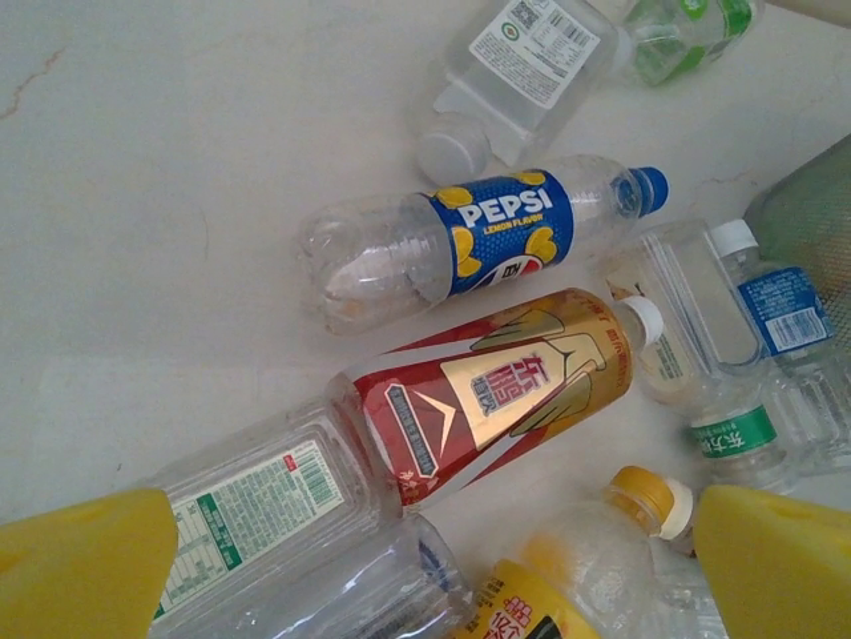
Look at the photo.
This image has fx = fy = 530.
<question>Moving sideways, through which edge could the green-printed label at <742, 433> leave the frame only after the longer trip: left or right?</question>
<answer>left</answer>
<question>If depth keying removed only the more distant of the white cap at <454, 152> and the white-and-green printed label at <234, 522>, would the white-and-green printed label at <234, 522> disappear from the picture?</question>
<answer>no</answer>
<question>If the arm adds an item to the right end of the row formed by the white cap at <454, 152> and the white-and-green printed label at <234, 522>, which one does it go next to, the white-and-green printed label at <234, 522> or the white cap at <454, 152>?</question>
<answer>the white cap</answer>
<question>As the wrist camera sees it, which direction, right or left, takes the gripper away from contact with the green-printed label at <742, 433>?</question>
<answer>left</answer>
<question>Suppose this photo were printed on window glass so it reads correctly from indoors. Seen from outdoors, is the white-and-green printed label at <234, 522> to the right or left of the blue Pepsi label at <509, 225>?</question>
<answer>right</answer>
